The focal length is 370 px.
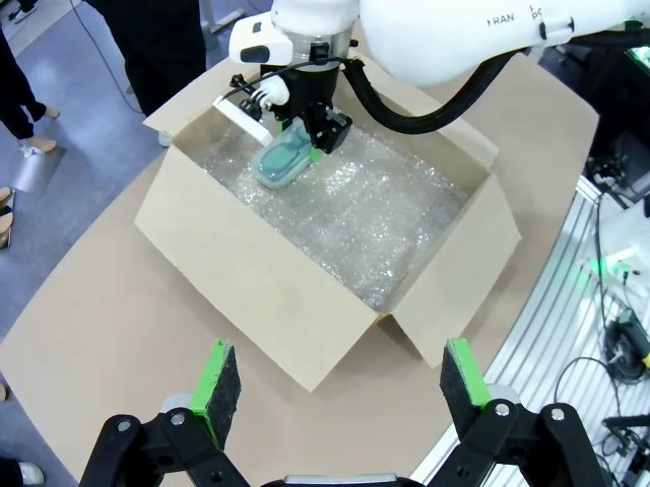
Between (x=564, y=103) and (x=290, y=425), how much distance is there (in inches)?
32.64

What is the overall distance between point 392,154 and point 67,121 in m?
1.983

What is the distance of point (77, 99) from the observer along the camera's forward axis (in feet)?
5.538

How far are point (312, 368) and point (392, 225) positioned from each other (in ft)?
0.758

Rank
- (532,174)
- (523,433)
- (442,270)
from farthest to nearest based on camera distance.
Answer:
(532,174)
(442,270)
(523,433)

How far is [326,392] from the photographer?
448mm

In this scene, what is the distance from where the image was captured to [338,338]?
0.398 meters

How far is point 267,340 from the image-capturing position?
0.427 meters

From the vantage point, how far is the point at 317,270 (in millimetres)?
397

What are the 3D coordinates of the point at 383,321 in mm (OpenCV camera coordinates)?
(79, 97, 484)

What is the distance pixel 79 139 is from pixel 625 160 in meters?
3.109

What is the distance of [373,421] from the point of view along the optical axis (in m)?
0.438

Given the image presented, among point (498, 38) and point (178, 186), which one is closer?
point (498, 38)

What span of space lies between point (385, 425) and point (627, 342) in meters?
0.609

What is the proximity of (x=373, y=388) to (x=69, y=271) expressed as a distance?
0.484 m

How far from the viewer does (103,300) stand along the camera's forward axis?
1.539ft

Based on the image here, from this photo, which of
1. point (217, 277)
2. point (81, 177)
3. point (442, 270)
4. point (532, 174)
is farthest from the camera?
point (81, 177)

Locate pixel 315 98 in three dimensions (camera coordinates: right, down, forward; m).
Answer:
(-0.011, -0.171, 0.396)

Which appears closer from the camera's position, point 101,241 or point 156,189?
point 156,189

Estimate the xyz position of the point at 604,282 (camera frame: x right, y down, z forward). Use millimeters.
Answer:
(642, 77, 671)

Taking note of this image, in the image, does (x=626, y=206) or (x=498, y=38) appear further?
(x=626, y=206)

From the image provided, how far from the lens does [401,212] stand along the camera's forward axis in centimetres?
52.6

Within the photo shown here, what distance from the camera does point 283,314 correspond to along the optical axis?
41.6 cm
